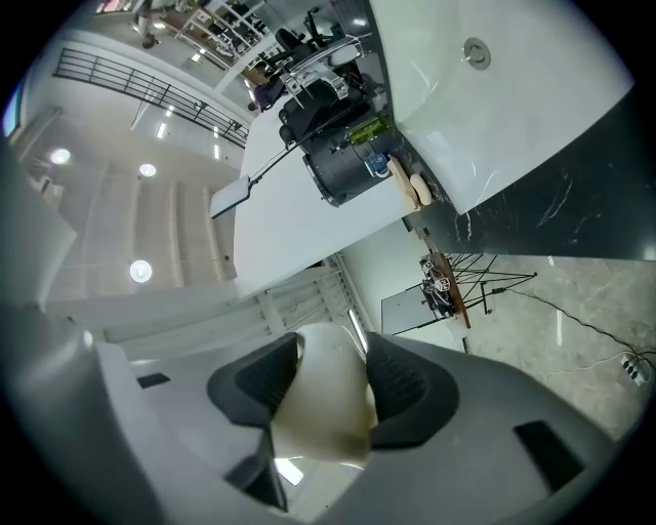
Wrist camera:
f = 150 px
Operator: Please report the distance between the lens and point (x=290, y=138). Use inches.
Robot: 54.2 inches
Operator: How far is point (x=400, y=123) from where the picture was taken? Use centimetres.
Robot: 31.7 centimetres
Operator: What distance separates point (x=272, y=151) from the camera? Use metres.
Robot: 2.448 metres
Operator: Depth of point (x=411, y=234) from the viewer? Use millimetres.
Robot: 4415 millimetres
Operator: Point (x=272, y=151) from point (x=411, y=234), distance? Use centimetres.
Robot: 427.9 centimetres
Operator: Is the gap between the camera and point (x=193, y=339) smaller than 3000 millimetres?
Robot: Yes
